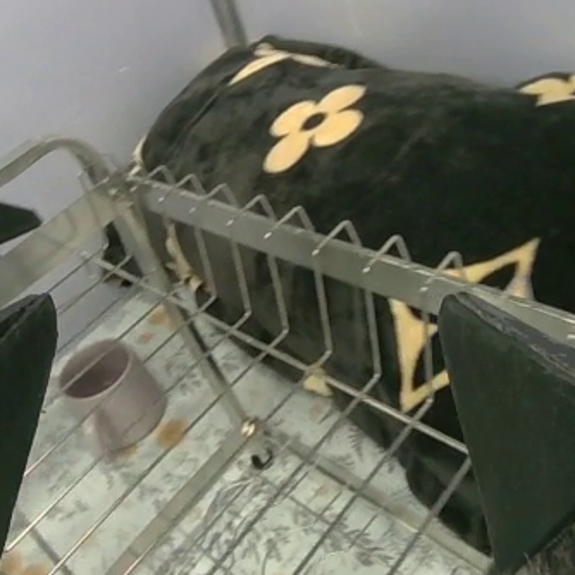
Depth-wise, the black plush cushion near (562,181) or the mug near (111,391): which comes first? Tell me briefly. Answer: I'd say the black plush cushion.
How wide is the mug near (111,391), so I know how far to open the claw in inches? Tell me briefly. Answer: Just about 4 inches.
